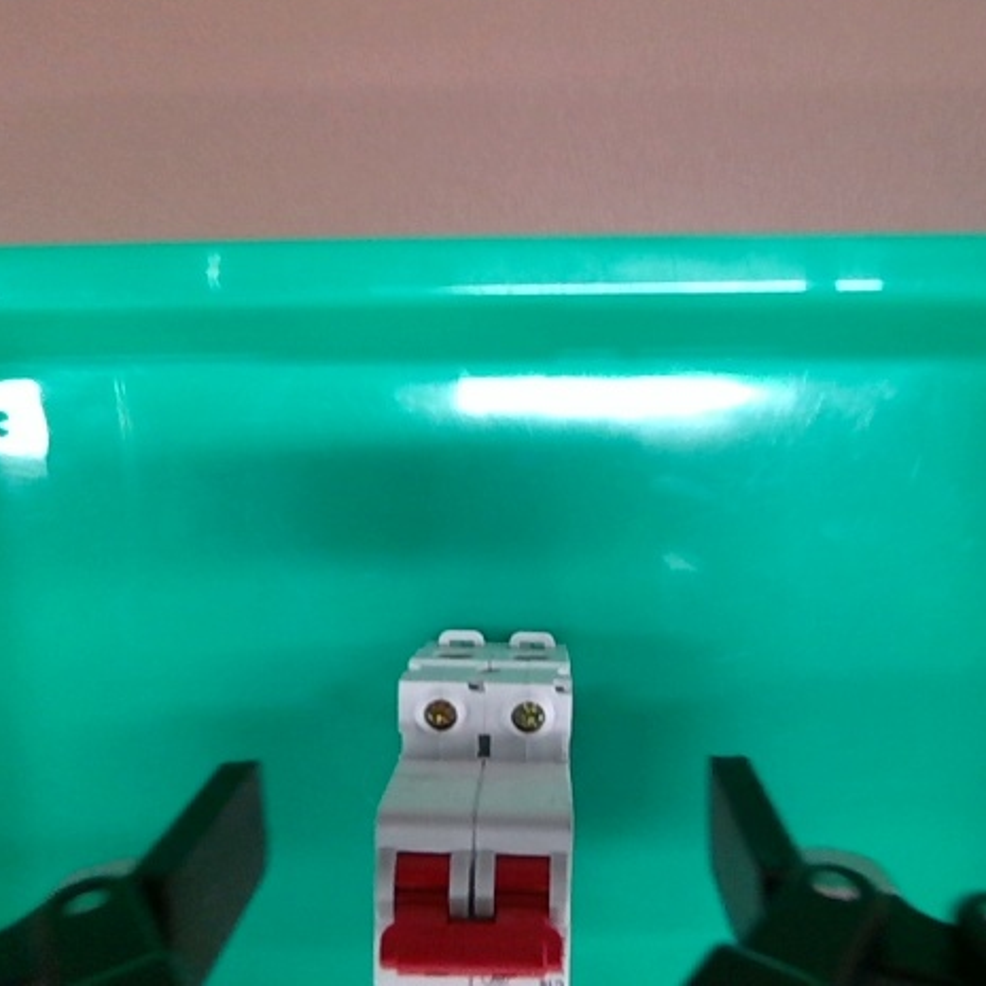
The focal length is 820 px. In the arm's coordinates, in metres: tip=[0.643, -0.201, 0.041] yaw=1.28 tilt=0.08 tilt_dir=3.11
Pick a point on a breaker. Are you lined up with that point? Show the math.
Breaker: pixel (476, 811)
Spot straight below the gripper: (485, 779)
Error right in the picture ≈ -0.001 m
Error up in the picture ≈ 0.000 m
Picture right, in the arm's axes = (cos(yaw), sin(yaw)) = (cos(1.28), sin(1.28)) = (0.287, 0.958)
Picture up, in the arm's axes = (-sin(yaw), cos(yaw)) = (-0.958, 0.287)
Move = error right × picture right + error up × picture up = -0.001 × (0.287, 0.958) + 0.000 × (-0.958, 0.287) = (0.000, -0.001) m
Goal = tip + move = (0.643, -0.201) + (0.000, -0.001) = (0.643, -0.202) m
Length of the move = √(0.000² + (-0.001)²) = 0.001 m
Lined up (within 0.02 m)? 0.001 < 0.02, so yes
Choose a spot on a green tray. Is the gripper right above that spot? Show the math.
Green tray: pixel (847, 507)
Spot straight below the gripper: (485, 779)
Error right in the picture ≈ 0.087 m
Error up in the picture ≈ 0.050 m
Picture right, in the arm's axes = (cos(yaw), sin(yaw)) = (cos(1.28), sin(1.28)) = (0.287, 0.958)
Picture up, in the arm's axes = (-sin(yaw), cos(yaw)) = (-0.958, 0.287)
Move = error right × picture right + error up × picture up = 0.087 × (0.287, 0.958) + 0.050 × (-0.958, 0.287) = (-0.023, 0.098) m
Goal = tip + move = (0.643, -0.201) + (-0.023, 0.098) = (0.620, -0.103) m
Length of the move = √((-0.023)² + 0.098²) = 0.101 m
Lined up (within 0.02 m)? 0.101 ≥ 0.02, so no
